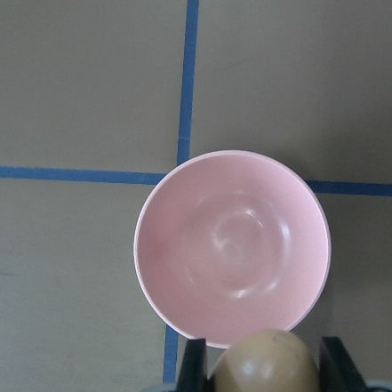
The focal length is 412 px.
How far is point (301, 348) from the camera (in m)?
0.153
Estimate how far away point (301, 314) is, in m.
0.282
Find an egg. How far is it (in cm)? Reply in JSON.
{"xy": [265, 378], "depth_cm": 14.2}
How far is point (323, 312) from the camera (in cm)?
33.4
